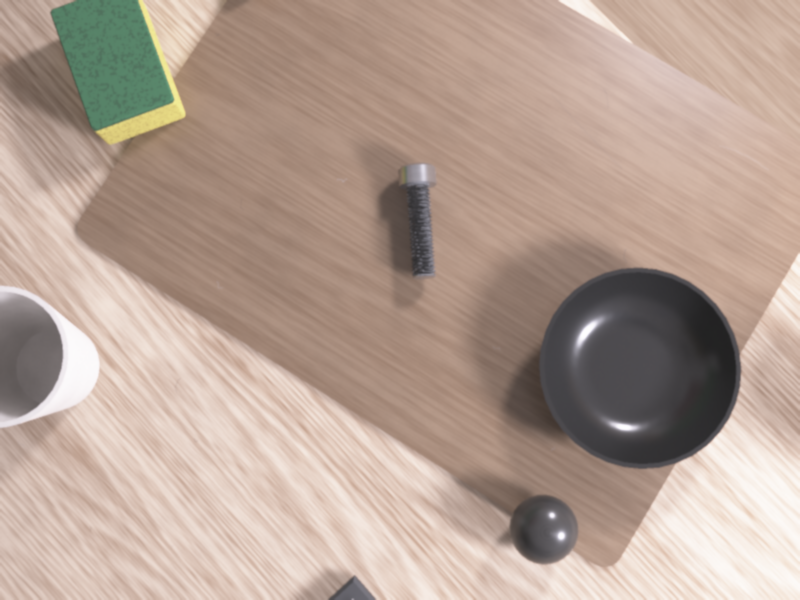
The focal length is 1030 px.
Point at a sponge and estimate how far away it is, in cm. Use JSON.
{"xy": [117, 67], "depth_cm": 66.4}
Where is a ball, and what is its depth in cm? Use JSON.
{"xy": [543, 529], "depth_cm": 62.0}
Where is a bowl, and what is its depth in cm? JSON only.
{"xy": [640, 368], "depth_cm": 67.0}
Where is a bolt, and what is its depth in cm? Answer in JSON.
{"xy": [419, 215], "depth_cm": 67.0}
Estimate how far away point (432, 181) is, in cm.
67.1
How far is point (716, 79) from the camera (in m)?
1.588
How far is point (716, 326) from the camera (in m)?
0.652
